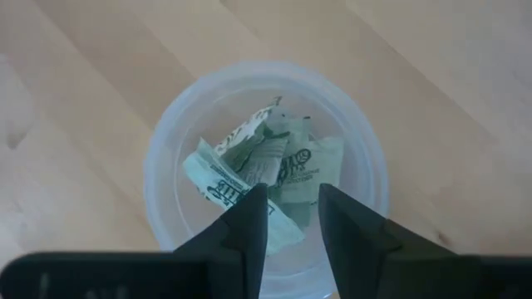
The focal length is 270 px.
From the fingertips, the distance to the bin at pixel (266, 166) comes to 2.1 centimeters.
